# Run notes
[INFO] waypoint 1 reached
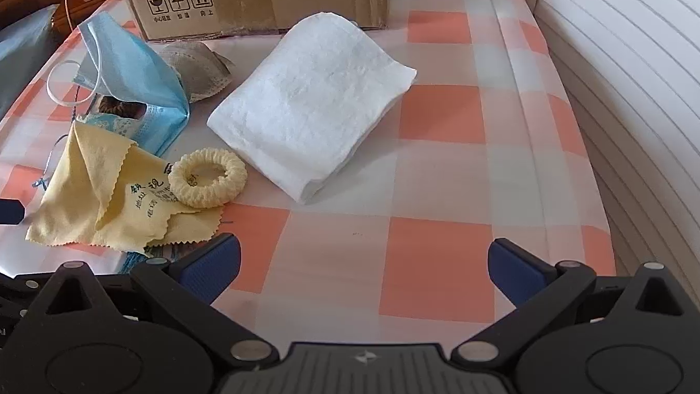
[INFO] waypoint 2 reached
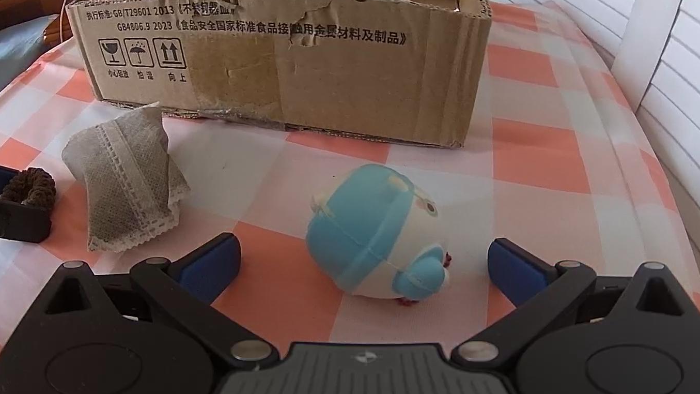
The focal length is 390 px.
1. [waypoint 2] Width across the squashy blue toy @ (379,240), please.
The true width of the squashy blue toy @ (379,240) is 0.047 m.
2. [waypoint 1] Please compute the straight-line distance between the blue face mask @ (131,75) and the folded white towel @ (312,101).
Between the blue face mask @ (131,75) and the folded white towel @ (312,101), the distance is 0.123 m.
